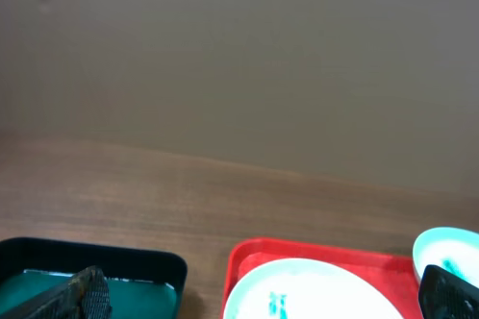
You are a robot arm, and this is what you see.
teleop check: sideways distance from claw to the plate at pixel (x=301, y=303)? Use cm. 4.0 right
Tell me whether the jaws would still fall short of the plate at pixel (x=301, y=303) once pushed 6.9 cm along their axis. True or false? true
